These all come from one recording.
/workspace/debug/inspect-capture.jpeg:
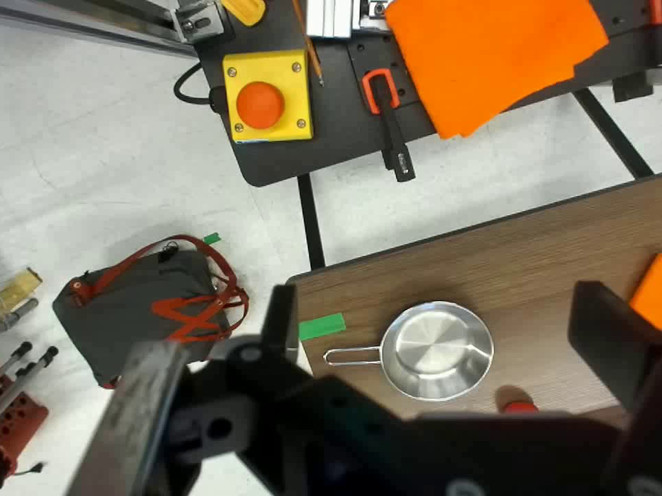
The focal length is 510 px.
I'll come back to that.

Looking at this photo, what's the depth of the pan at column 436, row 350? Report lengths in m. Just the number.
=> 0.64
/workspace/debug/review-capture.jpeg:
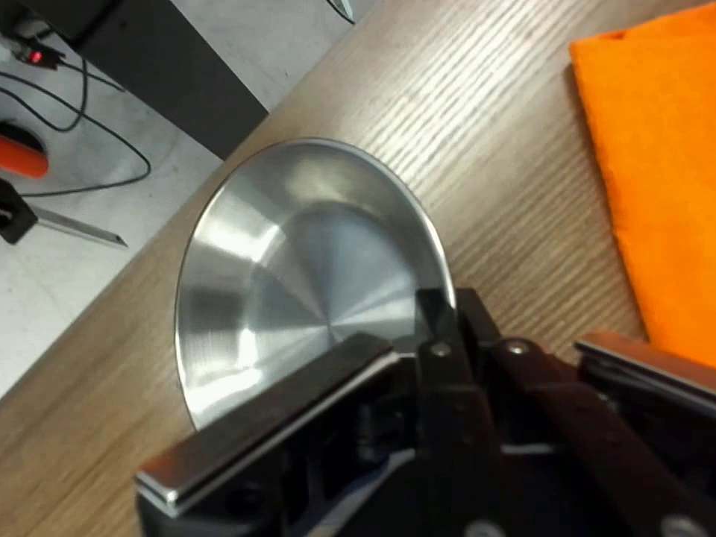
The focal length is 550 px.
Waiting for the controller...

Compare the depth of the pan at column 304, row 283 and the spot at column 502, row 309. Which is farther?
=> spot at column 502, row 309
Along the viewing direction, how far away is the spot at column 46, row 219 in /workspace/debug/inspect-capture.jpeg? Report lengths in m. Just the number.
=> 1.35
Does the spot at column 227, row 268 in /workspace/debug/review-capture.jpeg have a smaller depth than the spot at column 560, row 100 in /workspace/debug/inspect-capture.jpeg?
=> yes
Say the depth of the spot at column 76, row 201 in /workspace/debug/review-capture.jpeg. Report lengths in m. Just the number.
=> 1.16
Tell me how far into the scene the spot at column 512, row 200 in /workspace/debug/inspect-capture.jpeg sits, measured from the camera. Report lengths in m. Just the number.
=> 1.30
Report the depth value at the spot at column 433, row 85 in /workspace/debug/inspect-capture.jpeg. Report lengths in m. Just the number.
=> 0.47
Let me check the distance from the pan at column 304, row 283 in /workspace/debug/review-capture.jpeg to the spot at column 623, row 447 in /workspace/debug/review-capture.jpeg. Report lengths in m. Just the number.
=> 0.14
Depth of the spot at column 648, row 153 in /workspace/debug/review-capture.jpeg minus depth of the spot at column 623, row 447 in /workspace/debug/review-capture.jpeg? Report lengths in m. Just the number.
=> 0.14
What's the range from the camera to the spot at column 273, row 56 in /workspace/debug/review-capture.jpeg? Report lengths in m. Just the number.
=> 1.08
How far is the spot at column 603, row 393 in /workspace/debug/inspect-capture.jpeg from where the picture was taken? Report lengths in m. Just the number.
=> 0.66
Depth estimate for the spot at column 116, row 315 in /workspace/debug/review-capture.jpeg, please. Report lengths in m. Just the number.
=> 0.28
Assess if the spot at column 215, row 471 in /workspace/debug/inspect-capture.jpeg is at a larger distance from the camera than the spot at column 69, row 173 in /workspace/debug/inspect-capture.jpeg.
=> yes
